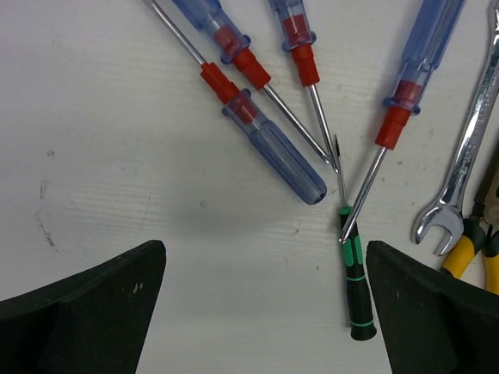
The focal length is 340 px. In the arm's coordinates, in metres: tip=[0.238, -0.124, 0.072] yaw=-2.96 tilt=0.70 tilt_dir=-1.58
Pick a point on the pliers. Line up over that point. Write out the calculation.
Pliers: pixel (484, 234)
Spot straight below the gripper: (251, 214)
Error right in the picture: about 0.166 m
Error up in the picture: about -0.018 m
Picture right, in the arm's axes = (cos(yaw), sin(yaw)) = (cos(-2.96), sin(-2.96)) = (-0.984, -0.181)
Picture up, in the arm's axes = (-sin(yaw), cos(yaw)) = (0.181, -0.984)
Move = error right * picture right + error up * picture up = 0.166 * (-0.984, -0.181) + (-0.018) * (0.181, -0.984) = (-0.167, -0.012) m
Goal = tip + move = (0.238, -0.124) + (-0.167, -0.012) = (0.071, -0.136) m
Length of the move = sqrt((-0.167)^2 + (-0.012)^2) = 0.167 m
Already lined up (within 0.02 m)? 0.167 >= 0.02, so no
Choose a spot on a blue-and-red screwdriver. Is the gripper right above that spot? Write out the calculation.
Blue-and-red screwdriver: pixel (262, 132)
Spot straight below the gripper: (251, 214)
Error right in the picture: about 0.007 m
Error up in the picture: about 0.052 m
Picture right, in the arm's axes = (cos(yaw), sin(yaw)) = (cos(-2.96), sin(-2.96)) = (-0.984, -0.181)
Picture up, in the arm's axes = (-sin(yaw), cos(yaw)) = (0.181, -0.984)
Move = error right * picture right + error up * picture up = 0.007 * (-0.984, -0.181) + 0.052 * (0.181, -0.984) = (0.003, -0.052) m
Goal = tip + move = (0.238, -0.124) + (0.003, -0.052) = (0.241, -0.176) m
Length of the move = sqrt(0.003^2 + (-0.052)^2) = 0.052 m
Lined up (within 0.02 m)? 0.052 >= 0.02, so no
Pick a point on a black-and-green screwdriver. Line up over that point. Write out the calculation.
Black-and-green screwdriver: pixel (358, 294)
Spot straight below the gripper: (251, 214)
Error right in the picture: about 0.073 m
Error up in the picture: about -0.058 m
Picture right, in the arm's axes = (cos(yaw), sin(yaw)) = (cos(-2.96), sin(-2.96)) = (-0.984, -0.181)
Picture up, in the arm's axes = (-sin(yaw), cos(yaw)) = (0.181, -0.984)
Move = error right * picture right + error up * picture up = 0.073 * (-0.984, -0.181) + (-0.058) * (0.181, -0.984) = (-0.082, 0.044) m
Goal = tip + move = (0.238, -0.124) + (-0.082, 0.044) = (0.156, -0.080) m
Length of the move = sqrt((-0.082)^2 + 0.044^2) = 0.093 m
Already lined up (within 0.02 m)? 0.093 >= 0.02, so no
